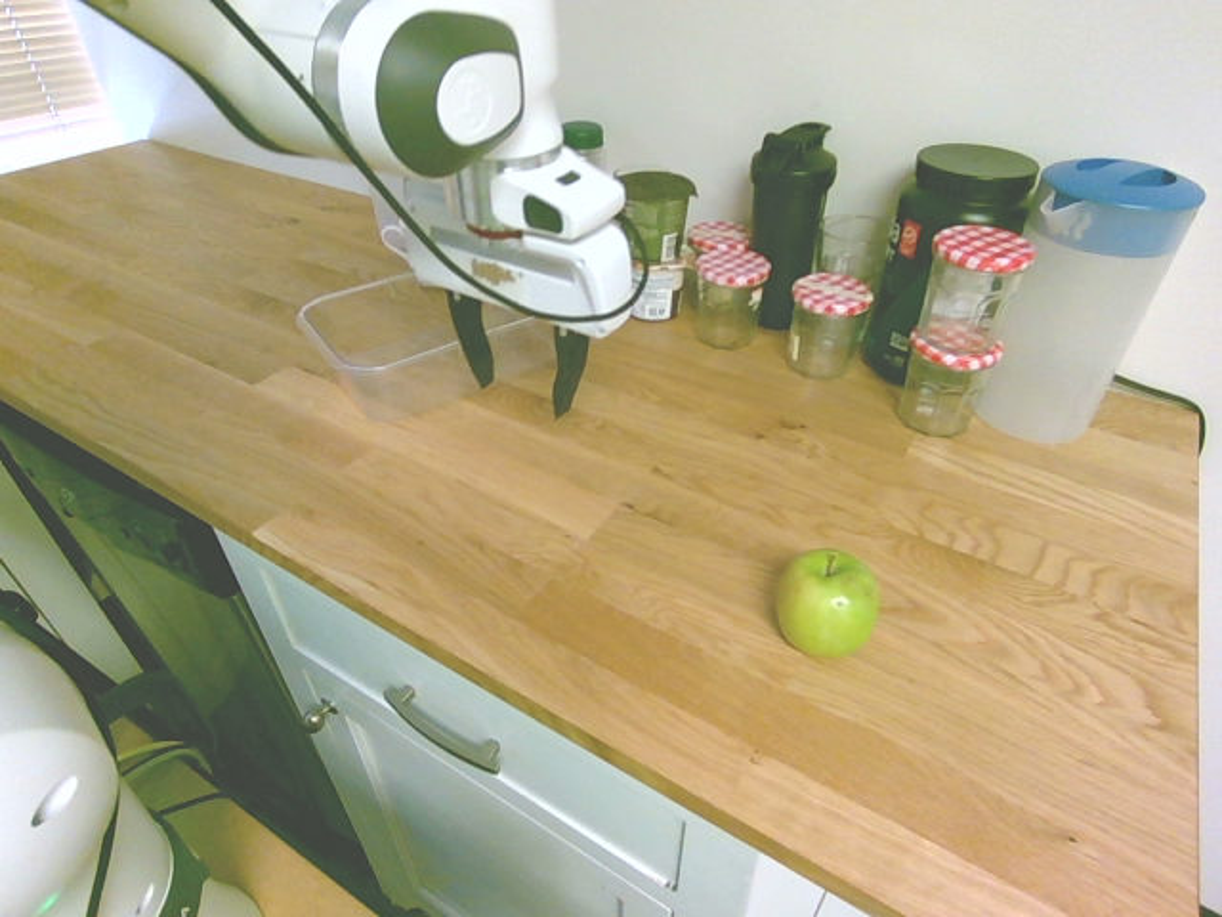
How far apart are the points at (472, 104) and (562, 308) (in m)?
0.174
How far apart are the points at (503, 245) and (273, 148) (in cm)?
16.1
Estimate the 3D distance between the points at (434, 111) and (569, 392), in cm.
27.0
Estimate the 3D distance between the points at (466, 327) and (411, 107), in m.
0.262
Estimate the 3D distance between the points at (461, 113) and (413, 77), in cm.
3.2
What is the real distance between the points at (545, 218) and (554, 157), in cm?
4.5
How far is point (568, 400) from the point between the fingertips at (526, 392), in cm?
5.2
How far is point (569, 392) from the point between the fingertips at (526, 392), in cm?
5.5
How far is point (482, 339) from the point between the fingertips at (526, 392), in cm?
5.9
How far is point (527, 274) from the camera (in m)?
0.556
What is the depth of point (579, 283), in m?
0.534
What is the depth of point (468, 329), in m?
0.638
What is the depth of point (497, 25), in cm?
40.9
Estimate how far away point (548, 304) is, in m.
0.561
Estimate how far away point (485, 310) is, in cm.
63.7
